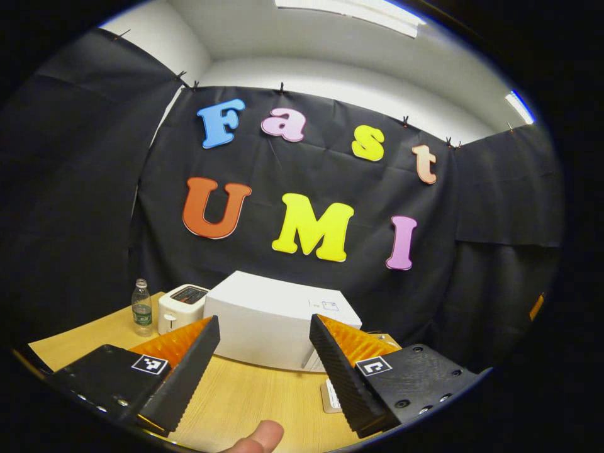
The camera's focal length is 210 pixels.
depth of the surface at (260, 90): 86.4 cm.
extra depth of the surface at (411, 175) over the white microwave at pixel (272, 314): 52.2 cm.
the white toaster at pixel (180, 305) depth estimate: 43.1 cm.
